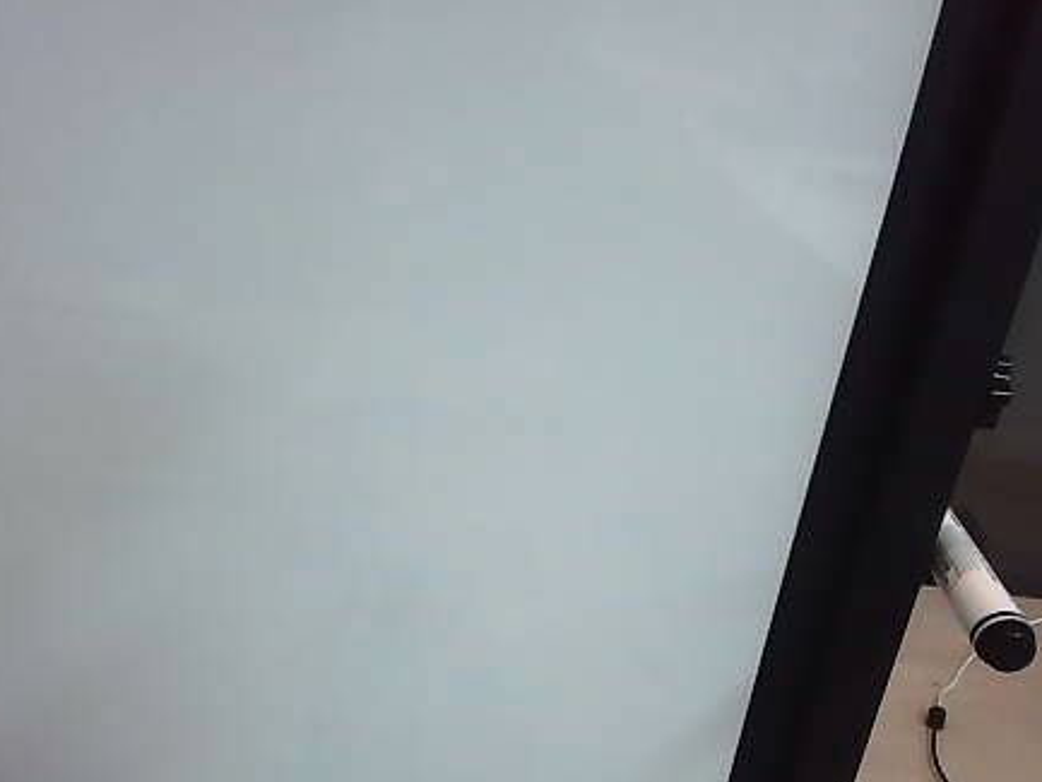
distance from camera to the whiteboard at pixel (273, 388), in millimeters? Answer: 329 mm
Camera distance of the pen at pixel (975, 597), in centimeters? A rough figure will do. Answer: 31 cm
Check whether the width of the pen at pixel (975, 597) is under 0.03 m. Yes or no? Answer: yes
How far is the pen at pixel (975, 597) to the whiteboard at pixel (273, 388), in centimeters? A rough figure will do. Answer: 21 cm
